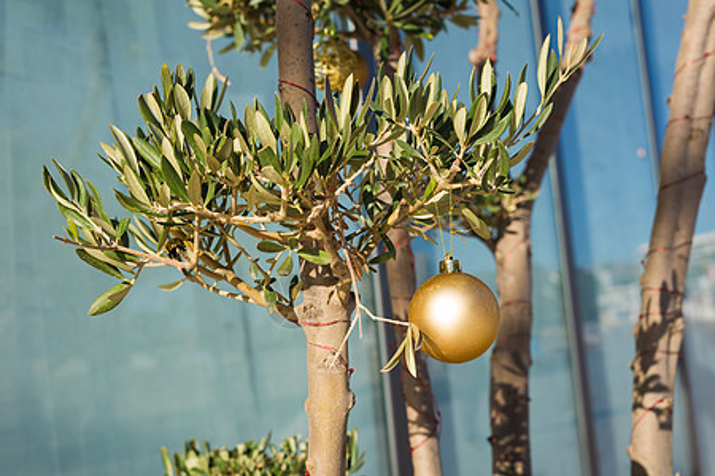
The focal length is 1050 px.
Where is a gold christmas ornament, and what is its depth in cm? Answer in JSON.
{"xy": [455, 314], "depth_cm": 92.5}
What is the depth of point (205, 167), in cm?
87.1
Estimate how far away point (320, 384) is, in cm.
95.4
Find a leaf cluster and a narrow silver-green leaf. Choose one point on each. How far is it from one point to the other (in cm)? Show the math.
Leaf cluster: at (286, 181), depth ≈ 85.1 cm
Narrow silver-green leaf: at (544, 65), depth ≈ 89.3 cm
Gap across the image ≈ 23.8 cm
Depth gap = 89.3 − 85.1 = 4.2 cm
Total distance = √(gap across the image² + depth gap²) = √(23.8² + 4.2²) = 24.2 cm
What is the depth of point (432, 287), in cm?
94.7
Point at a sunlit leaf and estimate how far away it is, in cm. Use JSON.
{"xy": [99, 264], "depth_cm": 94.7}
